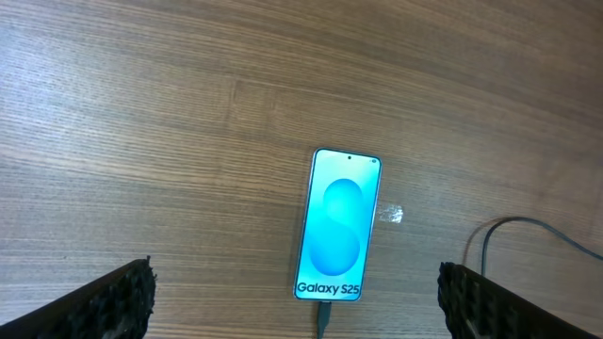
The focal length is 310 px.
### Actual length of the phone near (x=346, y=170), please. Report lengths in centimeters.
I'd put the phone near (x=346, y=170) at 14.5 cm.

